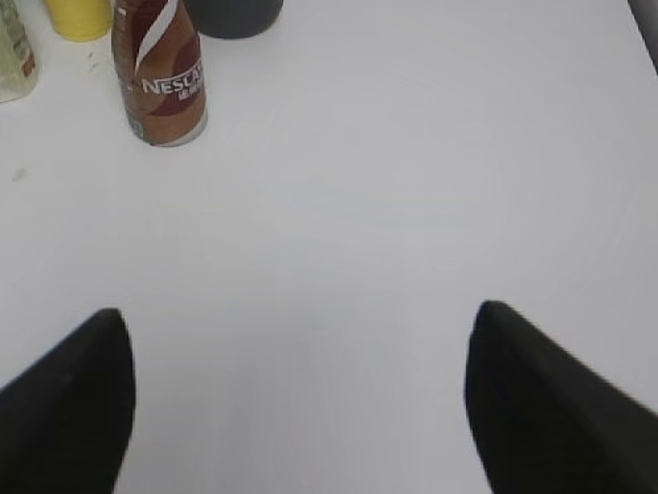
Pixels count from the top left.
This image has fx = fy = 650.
Input: Answer this for the image: the spot at pixel (434,460) closer to the camera than the spot at pixel (208,224)? Answer yes or no.
Output: yes
Input: Answer this for the image: the spot at pixel (650,440) closer to the camera than the spot at pixel (294,233)? Answer yes or no.
Output: yes
Input: So how far away from us is the spot at pixel (605,347) in this picture, in inches? A rough figure will do.
Output: 15 inches
Input: Can you tell how far the spot at pixel (156,57) is from the camera, in inches? A rough figure will do.
Output: 15 inches
Input: How far away does the spot at pixel (176,28) sit from the point where this was shot, in inches? A rough figure will do.
Output: 15 inches
Input: What's the spatial distance between the spot at pixel (176,28) and the spot at pixel (650,440), in inches? A rough figure will do.
Output: 14 inches
Input: Find the distance between the spot at pixel (605,347) and the spot at pixel (156,57). I need it in inches. A rough figure will do.
Output: 12 inches
